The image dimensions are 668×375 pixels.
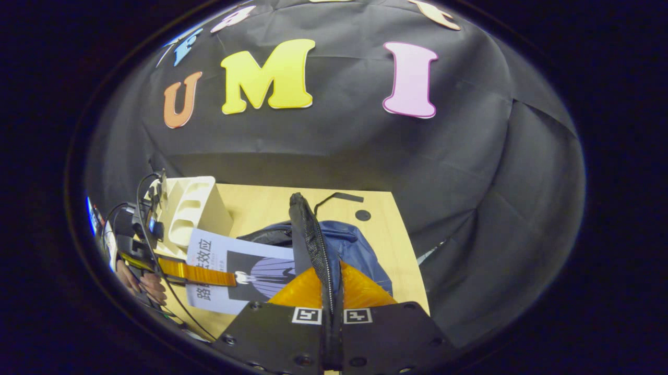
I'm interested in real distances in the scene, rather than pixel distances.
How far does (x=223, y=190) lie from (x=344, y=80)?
2.353 ft

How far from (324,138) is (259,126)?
24.3cm

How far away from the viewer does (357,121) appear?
18.72 inches

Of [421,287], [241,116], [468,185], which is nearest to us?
[421,287]

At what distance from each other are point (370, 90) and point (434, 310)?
123.7 cm

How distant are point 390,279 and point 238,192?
69.7cm

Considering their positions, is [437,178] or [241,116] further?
[437,178]

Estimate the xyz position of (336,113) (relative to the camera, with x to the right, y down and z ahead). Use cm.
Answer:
(1.8, -31.6, 46.5)

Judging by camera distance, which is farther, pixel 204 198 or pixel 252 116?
pixel 252 116

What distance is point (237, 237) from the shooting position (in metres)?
0.492

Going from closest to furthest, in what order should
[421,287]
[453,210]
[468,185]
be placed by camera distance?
1. [421,287]
2. [468,185]
3. [453,210]

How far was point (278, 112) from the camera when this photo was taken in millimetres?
480

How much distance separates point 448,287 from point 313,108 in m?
1.137

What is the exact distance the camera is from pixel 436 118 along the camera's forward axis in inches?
16.43

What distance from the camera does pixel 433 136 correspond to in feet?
1.540

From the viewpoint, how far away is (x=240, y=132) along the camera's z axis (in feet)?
1.743

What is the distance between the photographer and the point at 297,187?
71.8cm

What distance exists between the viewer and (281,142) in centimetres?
55.1

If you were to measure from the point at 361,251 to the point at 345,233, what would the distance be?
2.99 inches

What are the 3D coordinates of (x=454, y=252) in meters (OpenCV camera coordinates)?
(0.667, 0.296, 0.715)

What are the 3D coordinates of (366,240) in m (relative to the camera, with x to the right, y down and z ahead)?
(0.105, 0.120, 0.484)

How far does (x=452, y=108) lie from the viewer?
37.5 centimetres
